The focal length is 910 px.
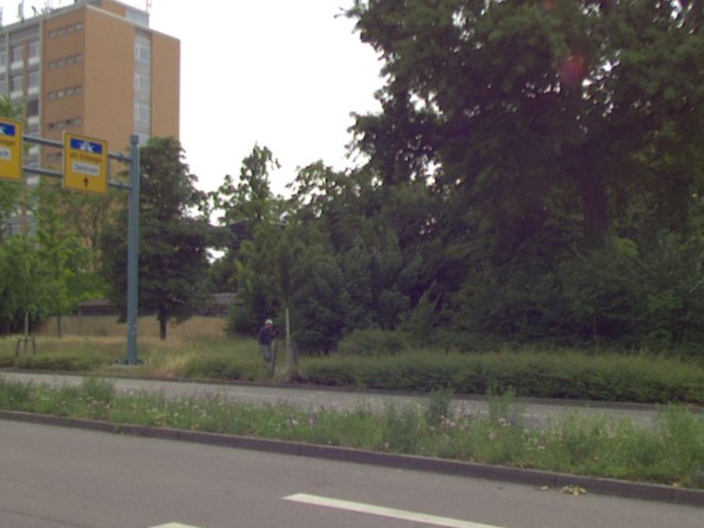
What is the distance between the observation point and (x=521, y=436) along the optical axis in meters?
9.71

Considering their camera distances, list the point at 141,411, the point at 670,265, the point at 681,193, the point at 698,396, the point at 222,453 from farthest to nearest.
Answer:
the point at 681,193
the point at 670,265
the point at 698,396
the point at 141,411
the point at 222,453

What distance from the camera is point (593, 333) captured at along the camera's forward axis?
29.7 meters

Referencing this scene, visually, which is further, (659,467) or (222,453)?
(222,453)

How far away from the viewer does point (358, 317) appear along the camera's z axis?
3597 cm

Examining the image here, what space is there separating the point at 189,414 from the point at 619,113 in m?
18.4

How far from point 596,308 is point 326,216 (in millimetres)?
15977

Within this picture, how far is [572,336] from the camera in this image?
88.4ft

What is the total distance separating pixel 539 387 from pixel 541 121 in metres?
9.94

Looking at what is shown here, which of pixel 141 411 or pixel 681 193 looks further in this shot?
pixel 681 193

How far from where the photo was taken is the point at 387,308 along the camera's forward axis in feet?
121

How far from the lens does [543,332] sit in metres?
27.5

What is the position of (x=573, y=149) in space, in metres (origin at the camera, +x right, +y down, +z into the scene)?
(7.04, -3.53, 29.67)

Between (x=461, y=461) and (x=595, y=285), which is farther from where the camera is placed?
(x=595, y=285)

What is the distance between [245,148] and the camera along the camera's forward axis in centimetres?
5036

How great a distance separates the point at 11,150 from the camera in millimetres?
26630

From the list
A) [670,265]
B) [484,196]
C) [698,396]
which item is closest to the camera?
[698,396]

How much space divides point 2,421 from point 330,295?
23002 mm

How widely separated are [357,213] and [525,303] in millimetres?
17138

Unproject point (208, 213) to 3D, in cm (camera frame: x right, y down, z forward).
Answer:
(-792, -266, 5024)

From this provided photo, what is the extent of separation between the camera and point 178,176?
157 feet

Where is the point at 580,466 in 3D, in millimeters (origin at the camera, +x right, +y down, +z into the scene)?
(2046, 1756, 8179)

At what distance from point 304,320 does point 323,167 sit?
1025 centimetres
